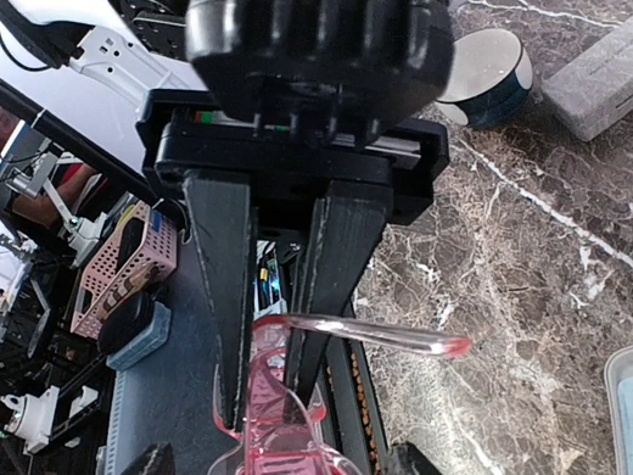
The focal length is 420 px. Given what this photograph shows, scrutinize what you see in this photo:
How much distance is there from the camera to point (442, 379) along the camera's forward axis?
30.2 centimetres

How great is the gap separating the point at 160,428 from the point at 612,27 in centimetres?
74.8

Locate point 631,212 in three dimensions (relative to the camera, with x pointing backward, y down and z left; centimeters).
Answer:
(-25.8, -2.1, -24.1)

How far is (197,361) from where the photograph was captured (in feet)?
1.728

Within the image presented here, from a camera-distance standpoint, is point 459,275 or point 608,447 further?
point 459,275

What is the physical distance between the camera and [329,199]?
0.384 feet

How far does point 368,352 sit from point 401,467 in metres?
0.287

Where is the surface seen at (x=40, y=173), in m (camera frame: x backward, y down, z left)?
(-0.752, -0.144, 0.587)

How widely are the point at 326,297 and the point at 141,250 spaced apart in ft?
2.078

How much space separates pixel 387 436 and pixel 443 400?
2.13 inches

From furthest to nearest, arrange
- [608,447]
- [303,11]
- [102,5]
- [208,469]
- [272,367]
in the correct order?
1. [208,469]
2. [102,5]
3. [608,447]
4. [272,367]
5. [303,11]

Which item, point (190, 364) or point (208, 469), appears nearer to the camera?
point (208, 469)

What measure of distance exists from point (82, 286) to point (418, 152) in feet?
3.034

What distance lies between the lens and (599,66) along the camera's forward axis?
29.5 centimetres

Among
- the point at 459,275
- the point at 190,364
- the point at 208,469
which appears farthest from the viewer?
the point at 190,364

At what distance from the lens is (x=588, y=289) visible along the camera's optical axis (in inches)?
10.13

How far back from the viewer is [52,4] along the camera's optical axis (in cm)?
24.3

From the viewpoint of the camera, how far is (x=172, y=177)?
0.124 meters

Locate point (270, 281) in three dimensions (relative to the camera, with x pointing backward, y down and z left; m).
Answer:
(-0.512, 0.055, 0.056)

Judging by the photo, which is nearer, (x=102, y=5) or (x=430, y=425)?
(x=102, y=5)

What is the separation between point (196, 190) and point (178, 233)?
0.713m

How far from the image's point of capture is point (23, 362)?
244.8 cm

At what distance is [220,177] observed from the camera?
115 millimetres
